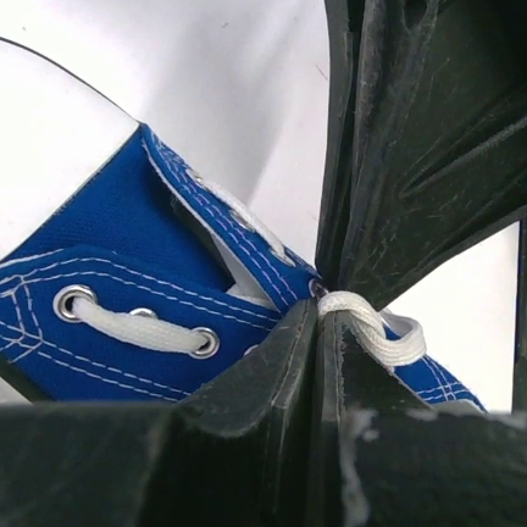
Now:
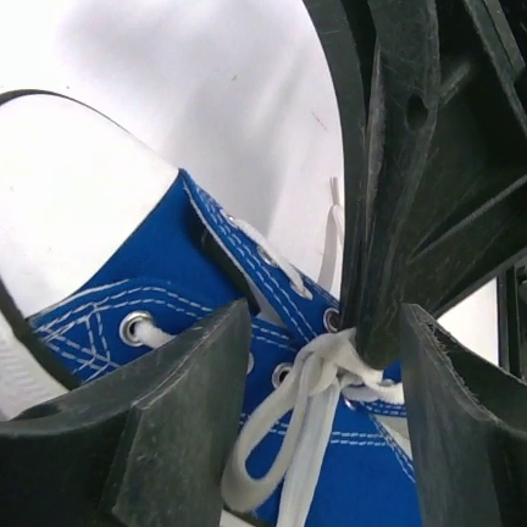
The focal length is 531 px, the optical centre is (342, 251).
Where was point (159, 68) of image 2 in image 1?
[140, 15]
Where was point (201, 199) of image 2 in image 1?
[162, 157]
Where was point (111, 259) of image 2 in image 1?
[45, 224]
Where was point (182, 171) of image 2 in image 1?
[143, 126]
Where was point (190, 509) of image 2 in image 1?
on the gripper
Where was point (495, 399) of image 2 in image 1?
on the gripper
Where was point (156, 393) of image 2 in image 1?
on the gripper
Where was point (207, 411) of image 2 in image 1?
on the gripper
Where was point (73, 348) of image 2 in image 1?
out of view
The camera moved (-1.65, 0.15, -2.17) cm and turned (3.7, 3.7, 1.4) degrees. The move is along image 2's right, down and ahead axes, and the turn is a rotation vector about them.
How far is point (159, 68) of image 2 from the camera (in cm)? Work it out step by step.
Match in image 1: (140, 15)
Lens distortion: small
With the camera's turn undone = (140, 15) rotated by (-3.7, -3.7, -1.4) degrees = (100, 55)
Shift in x = 100 - 159 = -59 px
Pixels from centre = 100 - 342 = -242 px
Depth = (focal length * move right - pixels from centre * move ahead) / shift = (531 * (-1.65) - (-242) * (-2.17)) / (-59) = (-876.15 - 525.14) / (-59) = -1401.29 / (-59) = 23.8 cm
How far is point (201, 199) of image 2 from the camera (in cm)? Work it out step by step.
Match in image 1: (162, 157)
Lens distortion: small
With the camera's turn undone = (162, 157) rotated by (-3.7, -3.7, -1.4) degrees = (123, 195)
Shift in x = 123 - 201 = -78 px
Pixels from centre = 123 - 342 = -219 px
Depth = (focal length * move right - pixels from centre * move ahead) / shift = (531 * (-1.65) - (-219) * (-2.17)) / (-78) = (-876.15 - 475.23) / (-78) = -1351.38 / (-78) = 17.3 cm
